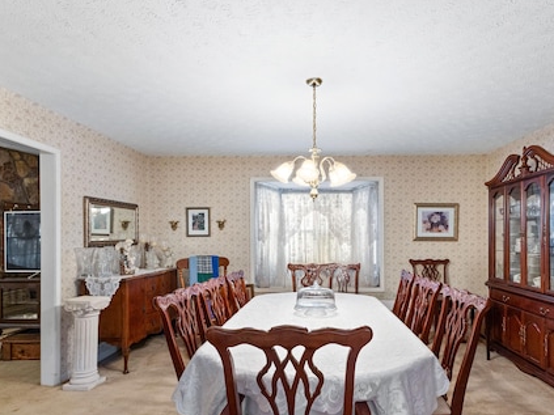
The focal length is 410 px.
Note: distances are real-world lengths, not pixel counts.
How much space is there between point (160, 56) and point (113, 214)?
8.32ft

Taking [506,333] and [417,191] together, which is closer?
[506,333]

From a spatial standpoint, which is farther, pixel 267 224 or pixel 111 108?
pixel 267 224

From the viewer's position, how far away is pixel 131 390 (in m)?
3.38

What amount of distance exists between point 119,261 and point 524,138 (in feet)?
15.2

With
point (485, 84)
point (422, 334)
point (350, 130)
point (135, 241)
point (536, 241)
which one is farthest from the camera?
point (135, 241)

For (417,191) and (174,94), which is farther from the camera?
(417,191)

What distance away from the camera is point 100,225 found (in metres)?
4.36

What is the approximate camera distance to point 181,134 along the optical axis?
4.45m

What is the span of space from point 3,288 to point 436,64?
4846 millimetres

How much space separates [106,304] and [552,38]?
12.6 ft

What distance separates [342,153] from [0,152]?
13.2 feet

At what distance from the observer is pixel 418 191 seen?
528cm

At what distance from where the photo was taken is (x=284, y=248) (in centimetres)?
594

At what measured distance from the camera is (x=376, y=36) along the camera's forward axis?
2.21 metres

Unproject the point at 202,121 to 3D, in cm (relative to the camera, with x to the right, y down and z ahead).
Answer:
(-68, -80, 395)

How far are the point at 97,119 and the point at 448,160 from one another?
4138 millimetres

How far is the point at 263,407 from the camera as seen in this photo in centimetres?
154

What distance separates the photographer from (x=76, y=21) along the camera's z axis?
2.20 metres

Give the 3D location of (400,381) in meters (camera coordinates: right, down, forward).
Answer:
(0.52, 0.73, 1.61)

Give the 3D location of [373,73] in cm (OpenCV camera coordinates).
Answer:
(66, -89, 273)

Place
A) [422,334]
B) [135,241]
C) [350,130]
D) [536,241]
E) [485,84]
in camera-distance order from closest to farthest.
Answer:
[422,334] < [485,84] < [536,241] < [350,130] < [135,241]

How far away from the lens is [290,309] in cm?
294
